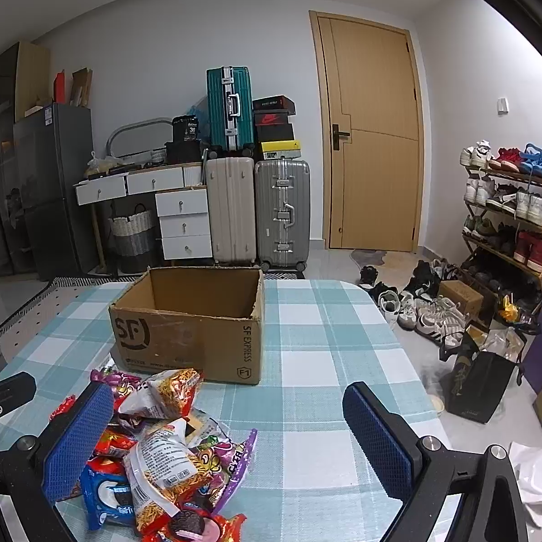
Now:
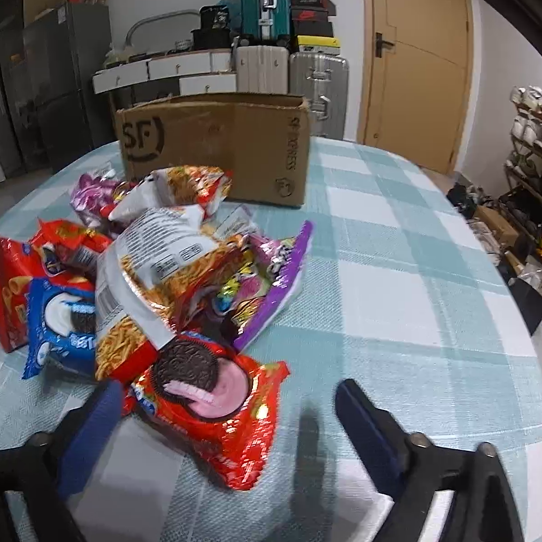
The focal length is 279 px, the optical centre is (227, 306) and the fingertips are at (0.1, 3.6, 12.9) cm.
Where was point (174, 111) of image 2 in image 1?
[156, 317]
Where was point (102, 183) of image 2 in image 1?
[109, 379]
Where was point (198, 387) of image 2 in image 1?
[194, 532]
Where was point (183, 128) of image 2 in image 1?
[164, 330]
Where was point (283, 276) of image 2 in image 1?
[236, 474]
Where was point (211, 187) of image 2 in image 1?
[190, 392]
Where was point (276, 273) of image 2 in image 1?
[232, 471]
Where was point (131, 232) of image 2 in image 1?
[146, 452]
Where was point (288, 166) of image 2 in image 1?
[245, 359]
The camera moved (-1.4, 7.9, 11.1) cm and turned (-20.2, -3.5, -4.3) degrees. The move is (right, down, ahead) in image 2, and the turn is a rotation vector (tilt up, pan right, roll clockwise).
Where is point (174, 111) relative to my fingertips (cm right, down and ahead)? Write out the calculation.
Same point in image 1: (156, 317)
Lens distortion: too large to triangulate
Depth by eye ≈ 22.6 cm
Right of the camera ≈ -5.3 cm
Down from the camera ≈ -19.5 cm
From the fingertips = (right, down, depth) - fingertips = (-5.3, -19.5, 22.6) - (0.1, 3.6, 12.9) = (-5.4, -23.1, 9.7) cm
Would closing now pinch that exact spot? no
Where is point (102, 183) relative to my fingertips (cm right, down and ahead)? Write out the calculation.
Same point in image 1: (109, 379)
Lens distortion: too large to triangulate
Depth by eye ≈ 23.0 cm
Right of the camera ≈ -12.1 cm
Down from the camera ≈ -11.9 cm
From the fingertips = (right, down, depth) - fingertips = (-12.1, -11.9, 23.0) - (0.1, 3.6, 12.9) = (-12.2, -15.5, 10.1) cm
Would closing now pinch that exact spot? no
